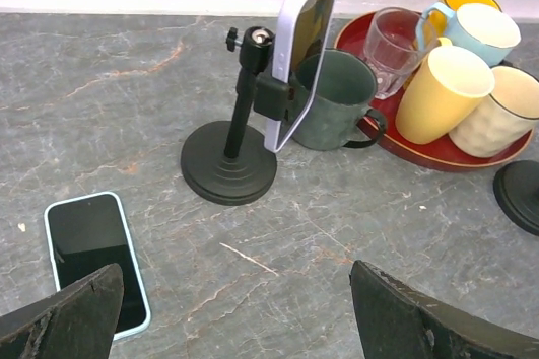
In this picture, the phone at 306,55 is positioned, with respect to the light blue case at 134,260, to the right.
In this shot, the vertical image direction of the light blue case at 134,260 with respect to the phone at 306,55 is down.
